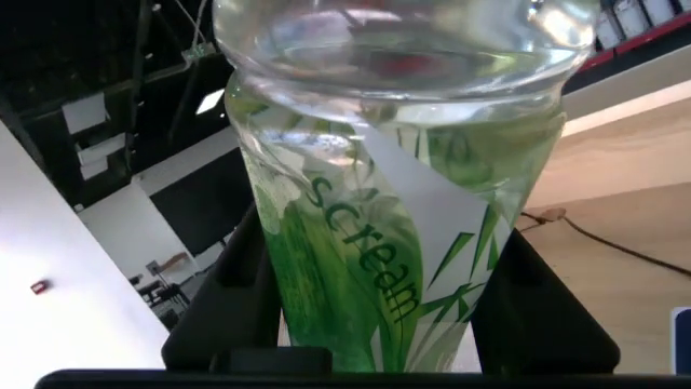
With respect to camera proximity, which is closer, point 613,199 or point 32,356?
point 613,199

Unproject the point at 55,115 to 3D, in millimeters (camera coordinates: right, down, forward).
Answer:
(-3003, -829, 3642)

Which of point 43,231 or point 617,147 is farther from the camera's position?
point 43,231

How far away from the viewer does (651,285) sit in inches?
14.70

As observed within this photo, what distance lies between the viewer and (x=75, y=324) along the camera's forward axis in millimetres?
2779

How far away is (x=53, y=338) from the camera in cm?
269.5

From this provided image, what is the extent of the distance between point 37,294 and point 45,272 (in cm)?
16.5

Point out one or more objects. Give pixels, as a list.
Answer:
- bottle (390,216)

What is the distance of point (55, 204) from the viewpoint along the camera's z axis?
9.494 ft

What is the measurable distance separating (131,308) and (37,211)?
3.528ft

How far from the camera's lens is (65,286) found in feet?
9.206

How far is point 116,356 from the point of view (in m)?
2.857

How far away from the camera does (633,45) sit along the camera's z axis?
2.466 feet

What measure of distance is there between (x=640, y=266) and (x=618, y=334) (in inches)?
4.22

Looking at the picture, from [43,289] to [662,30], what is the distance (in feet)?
12.346

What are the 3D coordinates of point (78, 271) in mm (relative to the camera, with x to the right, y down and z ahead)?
(-2180, 631, 2872)

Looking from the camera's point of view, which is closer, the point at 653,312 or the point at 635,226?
the point at 653,312

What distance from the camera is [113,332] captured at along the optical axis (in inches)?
113.86
